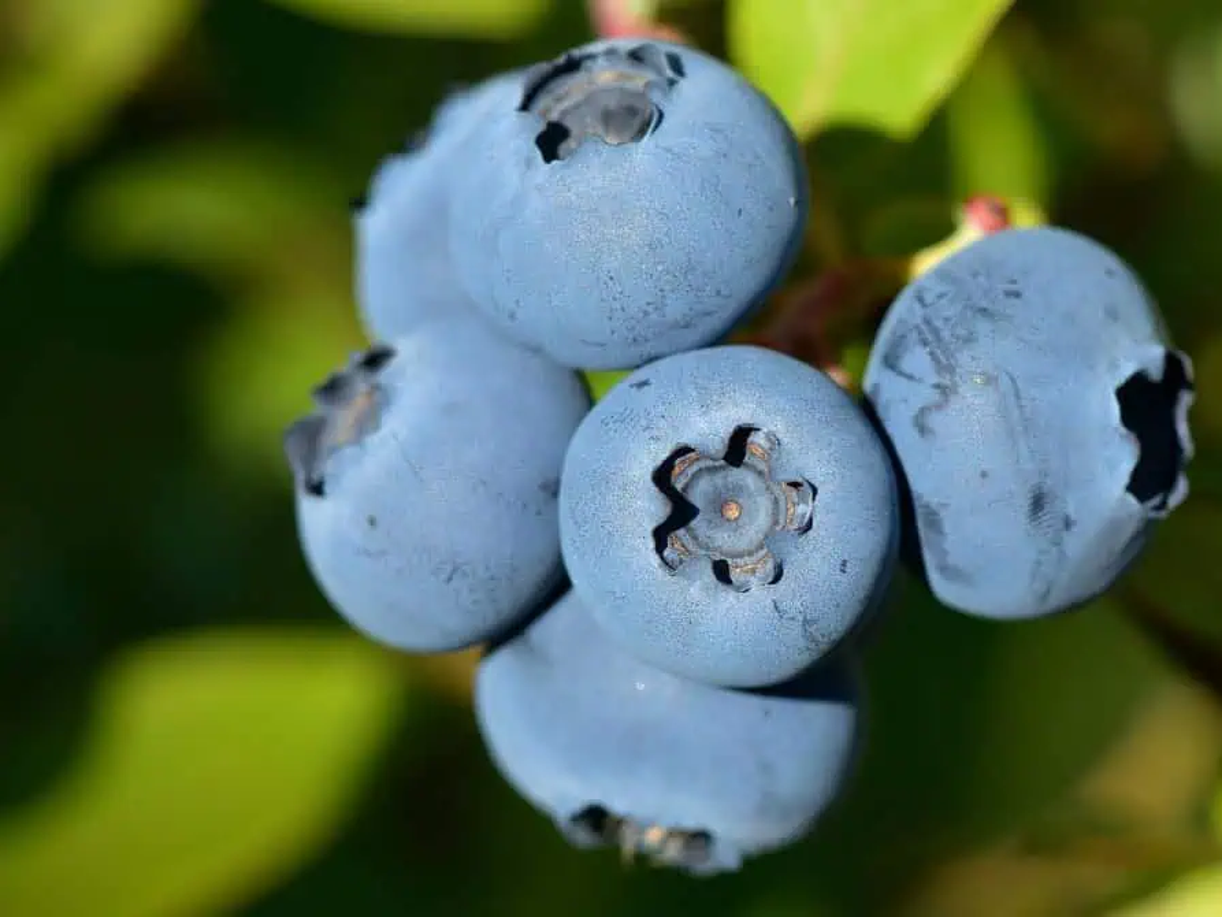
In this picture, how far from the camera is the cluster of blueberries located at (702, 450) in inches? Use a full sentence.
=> The distance from the camera to the cluster of blueberries located at (702, 450) is 3.5 in.
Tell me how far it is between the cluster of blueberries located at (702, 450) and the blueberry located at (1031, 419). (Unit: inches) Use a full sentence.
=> As the crow flies, the cluster of blueberries located at (702, 450) to the blueberry located at (1031, 419) is 0.6 in.
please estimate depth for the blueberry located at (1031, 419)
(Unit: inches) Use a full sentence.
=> In this image, the depth of the blueberry located at (1031, 419) is roughly 3.6 in.
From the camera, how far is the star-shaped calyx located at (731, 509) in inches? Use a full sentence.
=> The range from the camera to the star-shaped calyx located at (731, 509) is 3.5 in.
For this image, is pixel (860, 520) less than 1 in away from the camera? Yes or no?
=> No.
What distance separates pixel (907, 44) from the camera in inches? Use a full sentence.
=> From the look of it, pixel (907, 44) is 4.4 in from the camera.
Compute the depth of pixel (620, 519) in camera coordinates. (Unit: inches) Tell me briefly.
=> Looking through the camera, pixel (620, 519) is about 3.5 in away.
